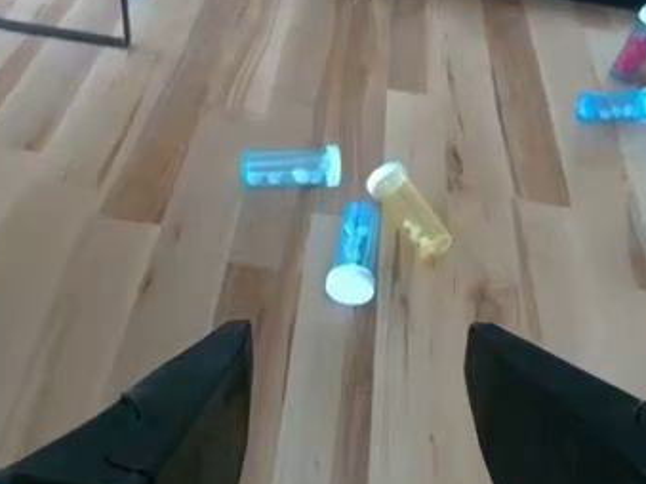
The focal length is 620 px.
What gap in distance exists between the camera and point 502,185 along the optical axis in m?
0.431

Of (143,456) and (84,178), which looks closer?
(143,456)

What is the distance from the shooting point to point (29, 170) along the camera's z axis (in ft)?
1.258

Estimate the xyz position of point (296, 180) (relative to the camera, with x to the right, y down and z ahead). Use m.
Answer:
(-0.017, -0.040, 0.399)

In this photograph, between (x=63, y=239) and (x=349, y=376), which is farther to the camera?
(x=63, y=239)

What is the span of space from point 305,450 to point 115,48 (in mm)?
347

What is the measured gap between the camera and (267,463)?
0.287 meters

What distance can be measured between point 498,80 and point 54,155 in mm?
350

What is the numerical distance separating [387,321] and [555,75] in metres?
0.310

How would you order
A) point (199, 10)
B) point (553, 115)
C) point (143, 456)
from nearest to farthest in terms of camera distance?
point (143, 456) < point (553, 115) < point (199, 10)

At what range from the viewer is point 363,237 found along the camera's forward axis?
0.357 meters

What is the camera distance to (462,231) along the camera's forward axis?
39.9 centimetres

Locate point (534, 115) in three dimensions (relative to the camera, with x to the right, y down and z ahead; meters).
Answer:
(0.167, -0.100, 0.489)

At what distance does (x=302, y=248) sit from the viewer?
37.2cm

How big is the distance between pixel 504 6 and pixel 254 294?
42.2 cm

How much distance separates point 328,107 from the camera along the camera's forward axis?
0.462m

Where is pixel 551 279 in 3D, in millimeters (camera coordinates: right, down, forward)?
(141, 23, 381)

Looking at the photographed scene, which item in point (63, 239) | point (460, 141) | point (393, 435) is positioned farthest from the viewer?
point (460, 141)

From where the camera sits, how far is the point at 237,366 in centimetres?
8.8

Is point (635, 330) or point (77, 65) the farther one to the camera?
point (77, 65)

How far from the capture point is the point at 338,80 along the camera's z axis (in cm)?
48.7

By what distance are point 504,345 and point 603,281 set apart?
32.6cm

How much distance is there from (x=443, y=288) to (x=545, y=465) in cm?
29.0
